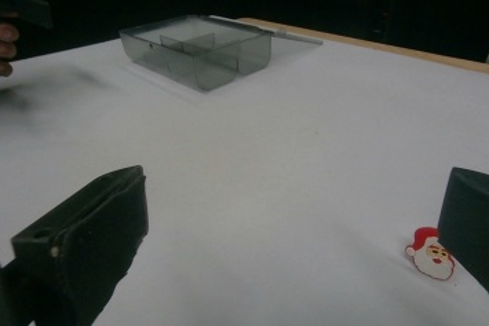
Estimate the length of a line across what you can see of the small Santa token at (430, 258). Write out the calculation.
True span ≈ 2.9 cm
Opposite edges: (416, 231), (442, 280)
Span in the image = √((442 − 416)² + (280 − 231)²) = 55 px
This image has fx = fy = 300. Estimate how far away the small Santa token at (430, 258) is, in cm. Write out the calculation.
Depth = focal length × true span ÷ span in the image = 300 × 2.9 ÷ 55 = 15.8 cm
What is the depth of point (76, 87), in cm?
37.9
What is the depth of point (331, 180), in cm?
22.2
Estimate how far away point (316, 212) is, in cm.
19.8
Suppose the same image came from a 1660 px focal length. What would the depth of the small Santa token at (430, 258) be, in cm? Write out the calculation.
Depth = focal length × true span ÷ span in the image = 1660 × 2.9 ÷ 55 = 87.5 cm
